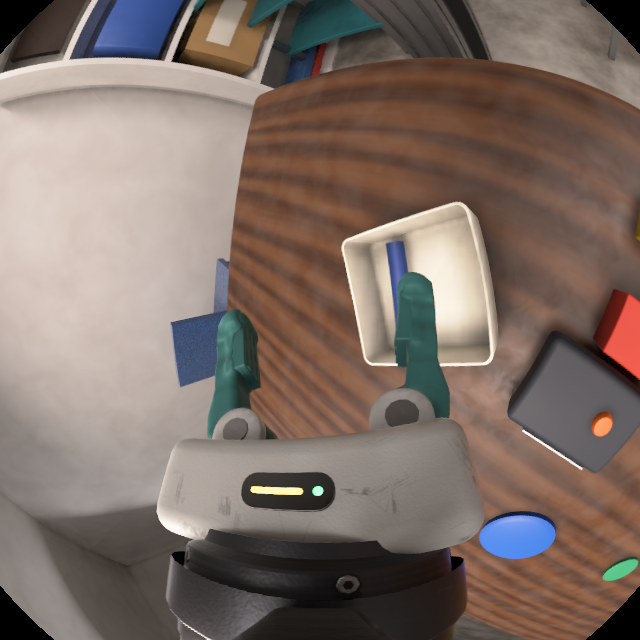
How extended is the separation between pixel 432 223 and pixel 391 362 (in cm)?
14.1

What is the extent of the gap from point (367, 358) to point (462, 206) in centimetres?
16.9

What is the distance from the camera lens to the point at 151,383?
1.516 m

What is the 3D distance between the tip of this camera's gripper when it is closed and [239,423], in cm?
7.0

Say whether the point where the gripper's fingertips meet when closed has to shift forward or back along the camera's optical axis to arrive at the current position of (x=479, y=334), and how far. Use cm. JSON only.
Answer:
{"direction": "forward", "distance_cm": 8.7}

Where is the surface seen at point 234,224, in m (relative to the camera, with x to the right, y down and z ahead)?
(-0.184, -0.206, 0.492)

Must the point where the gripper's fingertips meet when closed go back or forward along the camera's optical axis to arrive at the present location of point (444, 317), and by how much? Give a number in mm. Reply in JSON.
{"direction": "forward", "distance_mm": 111}

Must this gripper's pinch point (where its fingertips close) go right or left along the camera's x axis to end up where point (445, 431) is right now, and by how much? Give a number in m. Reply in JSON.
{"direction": "right", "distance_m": 0.023}

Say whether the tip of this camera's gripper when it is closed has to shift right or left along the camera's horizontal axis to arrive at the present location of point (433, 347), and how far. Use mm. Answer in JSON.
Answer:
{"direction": "right", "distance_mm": 37}

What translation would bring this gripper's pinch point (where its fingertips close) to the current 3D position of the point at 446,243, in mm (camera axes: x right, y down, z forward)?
(122, -69, 93)

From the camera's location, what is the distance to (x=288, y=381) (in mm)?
461

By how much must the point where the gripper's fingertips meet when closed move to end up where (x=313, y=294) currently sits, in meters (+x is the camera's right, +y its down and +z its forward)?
(-0.011, -0.031, 0.243)

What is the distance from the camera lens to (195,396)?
1.883 metres

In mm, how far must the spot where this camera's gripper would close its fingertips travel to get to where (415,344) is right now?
55

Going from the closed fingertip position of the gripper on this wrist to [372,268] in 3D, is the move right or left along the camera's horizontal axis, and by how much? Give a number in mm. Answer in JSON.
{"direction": "right", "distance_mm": 58}

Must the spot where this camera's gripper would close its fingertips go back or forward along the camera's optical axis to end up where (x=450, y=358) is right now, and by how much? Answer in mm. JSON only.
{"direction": "forward", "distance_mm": 76}

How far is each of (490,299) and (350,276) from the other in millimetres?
134

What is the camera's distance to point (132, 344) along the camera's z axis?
130.5cm

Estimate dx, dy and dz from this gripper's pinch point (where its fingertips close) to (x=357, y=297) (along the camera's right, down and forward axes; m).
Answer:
(0.037, -0.017, 0.128)

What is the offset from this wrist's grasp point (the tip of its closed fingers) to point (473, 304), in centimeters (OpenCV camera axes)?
(14.6, -0.9, 8.6)
